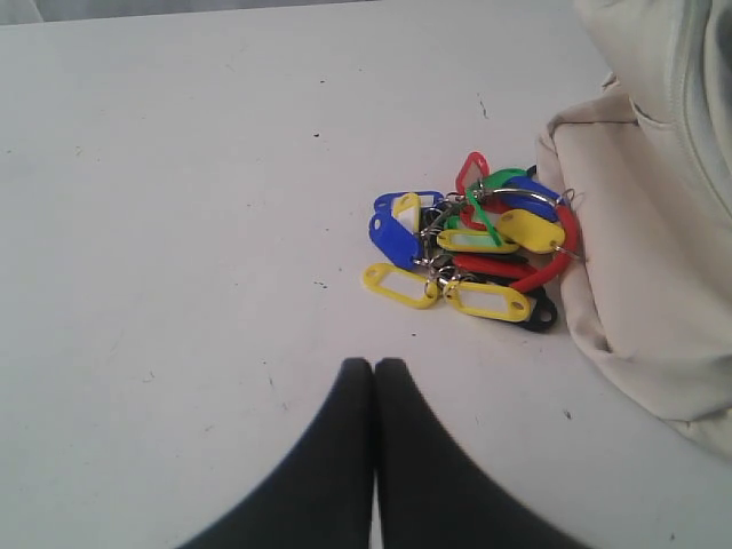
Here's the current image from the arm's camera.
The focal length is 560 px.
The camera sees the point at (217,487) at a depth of 9 in.
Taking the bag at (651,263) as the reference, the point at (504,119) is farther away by 7 in.
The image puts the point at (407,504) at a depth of 3 in.
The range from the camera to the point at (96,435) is 10 in.
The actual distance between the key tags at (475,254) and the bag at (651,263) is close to 3 in.
